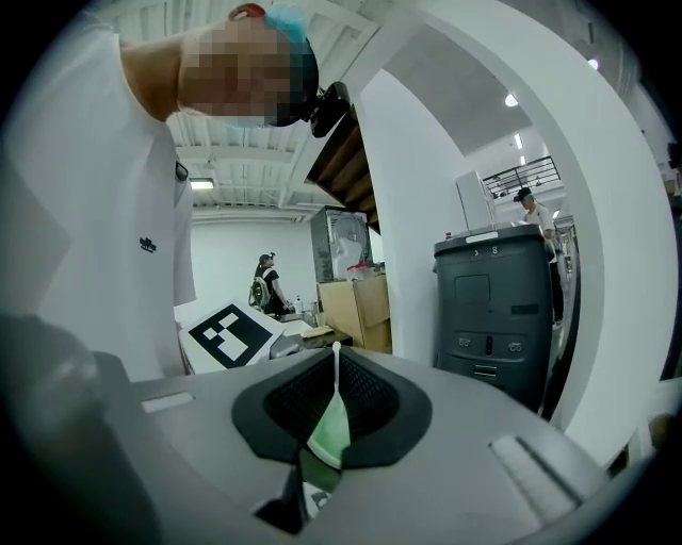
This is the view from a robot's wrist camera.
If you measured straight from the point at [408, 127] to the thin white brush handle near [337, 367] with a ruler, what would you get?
Approximately 1.98 m.
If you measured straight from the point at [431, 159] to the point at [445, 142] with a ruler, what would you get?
Approximately 1.15 m.
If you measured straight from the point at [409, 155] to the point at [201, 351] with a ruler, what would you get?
Approximately 1.57 m.
